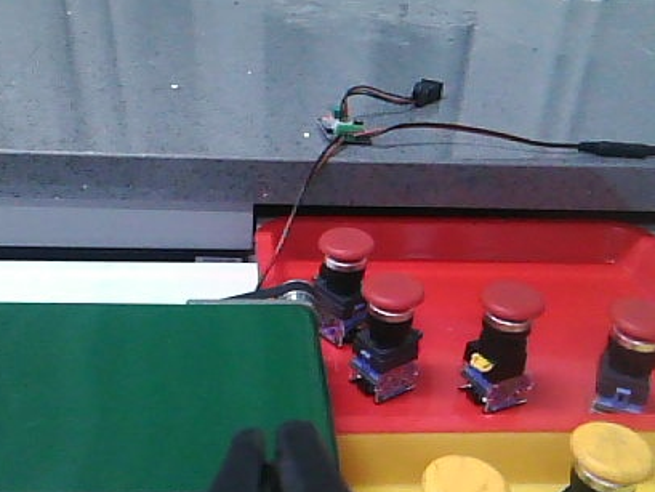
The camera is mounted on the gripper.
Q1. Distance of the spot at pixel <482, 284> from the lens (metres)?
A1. Approximately 0.636 metres.

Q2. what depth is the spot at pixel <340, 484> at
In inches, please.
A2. 3.7 inches, roughly.

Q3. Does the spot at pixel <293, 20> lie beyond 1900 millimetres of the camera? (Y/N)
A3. N.

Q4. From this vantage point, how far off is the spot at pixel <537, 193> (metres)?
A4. It's about 0.633 metres away.

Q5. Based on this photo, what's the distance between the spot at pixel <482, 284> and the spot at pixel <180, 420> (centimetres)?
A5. Somewhere around 32.9 centimetres.

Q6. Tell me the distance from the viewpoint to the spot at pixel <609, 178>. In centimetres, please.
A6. Looks like 63.2 centimetres.

